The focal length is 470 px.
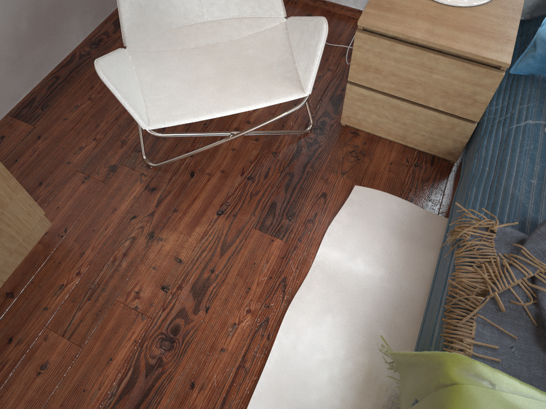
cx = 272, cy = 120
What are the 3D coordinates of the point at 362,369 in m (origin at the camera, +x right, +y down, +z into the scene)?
(0.24, 0.67, 1.24)

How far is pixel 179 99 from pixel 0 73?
0.79 metres

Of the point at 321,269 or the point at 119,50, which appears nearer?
the point at 321,269

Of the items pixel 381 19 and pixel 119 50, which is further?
pixel 119 50

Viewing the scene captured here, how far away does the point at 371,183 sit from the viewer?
1609 millimetres

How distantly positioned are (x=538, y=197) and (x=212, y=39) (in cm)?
114

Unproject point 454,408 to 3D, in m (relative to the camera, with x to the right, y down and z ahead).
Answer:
(0.35, 0.56, 0.90)

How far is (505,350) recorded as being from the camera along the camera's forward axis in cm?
101

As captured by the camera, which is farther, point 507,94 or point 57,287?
point 507,94

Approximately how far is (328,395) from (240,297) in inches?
13.9

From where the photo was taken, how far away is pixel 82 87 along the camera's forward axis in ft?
6.24

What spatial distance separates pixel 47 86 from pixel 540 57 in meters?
1.82

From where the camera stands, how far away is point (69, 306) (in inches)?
53.9

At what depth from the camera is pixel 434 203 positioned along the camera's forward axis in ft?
5.12

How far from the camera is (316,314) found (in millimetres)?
1324

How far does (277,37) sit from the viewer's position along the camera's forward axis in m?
1.63

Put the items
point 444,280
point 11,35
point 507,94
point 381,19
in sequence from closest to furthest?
point 444,280
point 381,19
point 507,94
point 11,35

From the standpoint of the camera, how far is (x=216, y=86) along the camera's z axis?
1.49 m

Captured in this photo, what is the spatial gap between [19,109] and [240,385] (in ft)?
4.34

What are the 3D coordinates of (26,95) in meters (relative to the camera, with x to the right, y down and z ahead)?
(-1.00, -0.10, 1.88)

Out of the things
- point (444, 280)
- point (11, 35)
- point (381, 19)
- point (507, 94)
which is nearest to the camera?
point (444, 280)

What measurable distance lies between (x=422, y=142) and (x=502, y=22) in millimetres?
474

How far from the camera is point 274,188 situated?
1.60 m
